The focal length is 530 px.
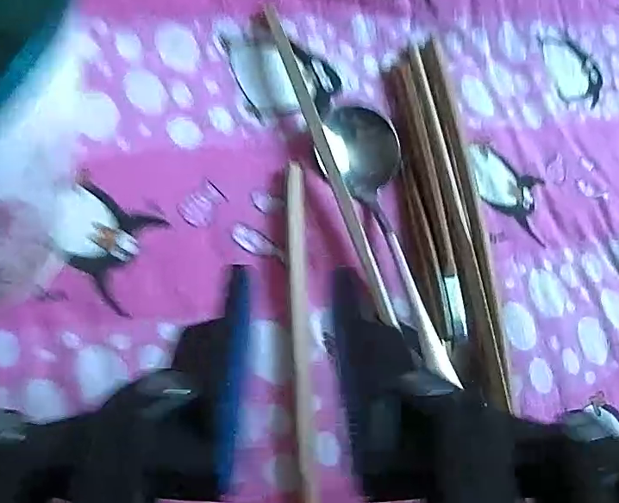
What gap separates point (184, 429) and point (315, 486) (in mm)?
118

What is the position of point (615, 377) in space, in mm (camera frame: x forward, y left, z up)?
(226, -149, -68)

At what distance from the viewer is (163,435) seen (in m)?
0.073

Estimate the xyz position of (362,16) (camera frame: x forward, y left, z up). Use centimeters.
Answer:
(25.5, -2.8, 12.0)

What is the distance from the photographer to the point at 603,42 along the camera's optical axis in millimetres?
305

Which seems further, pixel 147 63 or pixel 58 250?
pixel 147 63

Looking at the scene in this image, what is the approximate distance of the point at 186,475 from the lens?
68mm

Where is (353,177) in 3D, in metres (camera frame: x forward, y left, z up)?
(0.230, -0.019, 0.032)

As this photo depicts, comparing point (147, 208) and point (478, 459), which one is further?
point (147, 208)

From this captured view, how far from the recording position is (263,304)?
199 millimetres

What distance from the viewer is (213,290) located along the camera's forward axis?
0.196 meters

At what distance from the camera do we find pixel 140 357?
179 mm

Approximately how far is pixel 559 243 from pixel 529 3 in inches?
6.02

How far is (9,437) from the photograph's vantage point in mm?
66

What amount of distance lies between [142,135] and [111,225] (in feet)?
0.139

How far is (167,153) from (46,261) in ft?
0.236

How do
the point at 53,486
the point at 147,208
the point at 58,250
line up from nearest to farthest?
the point at 53,486 → the point at 58,250 → the point at 147,208

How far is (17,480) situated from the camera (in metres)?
0.058

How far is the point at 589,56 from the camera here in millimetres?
301

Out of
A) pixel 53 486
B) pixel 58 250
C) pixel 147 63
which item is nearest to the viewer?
pixel 53 486

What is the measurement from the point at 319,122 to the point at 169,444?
179mm

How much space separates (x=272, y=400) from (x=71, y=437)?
122 millimetres
